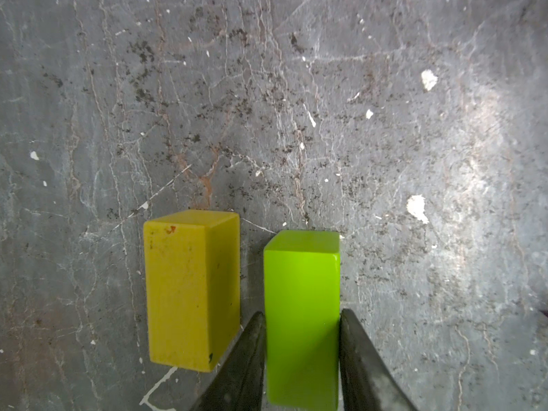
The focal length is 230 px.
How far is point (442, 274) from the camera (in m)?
0.104
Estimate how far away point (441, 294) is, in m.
0.105
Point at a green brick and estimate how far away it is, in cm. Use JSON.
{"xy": [301, 277], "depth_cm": 8.3}
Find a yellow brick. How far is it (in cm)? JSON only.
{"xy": [191, 288], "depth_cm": 9.1}
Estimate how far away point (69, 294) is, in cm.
14.0
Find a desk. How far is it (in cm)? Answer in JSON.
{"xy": [437, 125], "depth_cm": 9.8}
